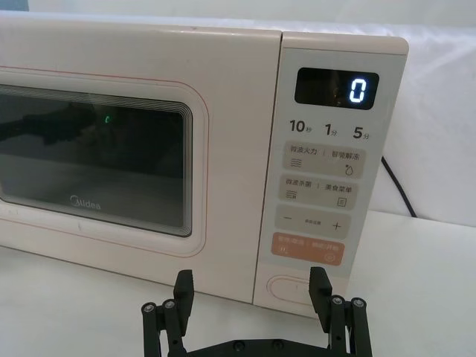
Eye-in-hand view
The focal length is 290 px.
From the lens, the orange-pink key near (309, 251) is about 24.6 cm away.
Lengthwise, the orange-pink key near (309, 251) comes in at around 5.9 cm.
